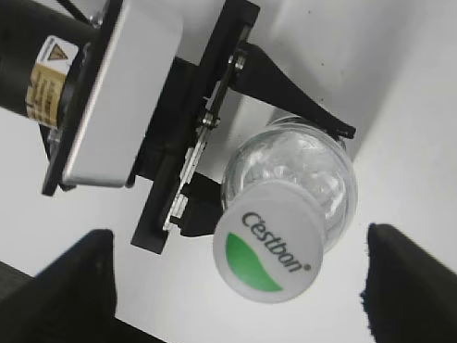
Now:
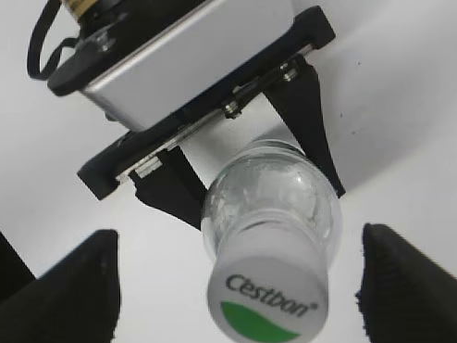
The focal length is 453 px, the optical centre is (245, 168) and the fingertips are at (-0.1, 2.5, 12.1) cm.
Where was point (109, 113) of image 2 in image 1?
[94, 185]
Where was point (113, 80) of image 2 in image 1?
[74, 160]
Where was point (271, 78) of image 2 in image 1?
[228, 75]
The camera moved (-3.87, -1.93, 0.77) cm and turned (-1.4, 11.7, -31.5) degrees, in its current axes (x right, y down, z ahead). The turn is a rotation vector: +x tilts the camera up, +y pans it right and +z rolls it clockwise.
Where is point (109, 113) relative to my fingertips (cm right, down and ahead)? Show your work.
Same point in image 1: (94, 185)
Lens distortion: small
Without the rotation = (94, 185) rotated by (1.4, -11.7, 31.5) degrees = (5, 60)
Parallax in x = 5 - 109 = -104 px
Pixels from centre = 5 - 245 = -240 px
Depth = (focal length * move right - pixels from centre * move ahead) / parallax = (453 * (-3.87) - (-240) * 0.77) / (-104) = (-1753.11 - (-184.8)) / (-104) = -1568.31 / (-104) = 15.1 cm
Right of the camera = (x - centre x) * depth / focal length = (109 - 245) * 15.1 / 453 = -4.5 cm
Down from the camera = (y - centre y) * depth / focal length = (113 - 168) * 15.1 / 453 = -1.8 cm
Offset = (right, down, depth) - fingertips = (-4.5, -1.8, 15.1) - (-0.1, 2.5, 12.1) = (-4.4, -4.3, 3.0) cm
Between the fingers? no
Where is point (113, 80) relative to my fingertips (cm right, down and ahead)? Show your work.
Same point in image 1: (74, 160)
Lens distortion: small
Without the rotation = (74, 160) rotated by (1.4, -11.7, 31.5) degrees = (-1, 24)
Parallax in x = -1 - 113 = -114 px
Pixels from centre = -1 - 245 = -246 px
Depth = (focal length * move right - pixels from centre * move ahead) / parallax = (453 * (-3.87) - (-246) * 0.77) / (-114) = (-1753.11 - (-189.42)) / (-114) = -1563.69 / (-114) = 13.7 cm
Right of the camera = (x - centre x) * depth / focal length = (113 - 245) * 13.7 / 453 = -4.0 cm
Down from the camera = (y - centre y) * depth / focal length = (80 - 168) * 13.7 / 453 = -2.7 cm
Offset = (right, down, depth) - fingertips = (-4.0, -2.7, 13.7) - (-0.1, 2.5, 12.1) = (-3.9, -5.2, 1.6) cm
Between the fingers? no
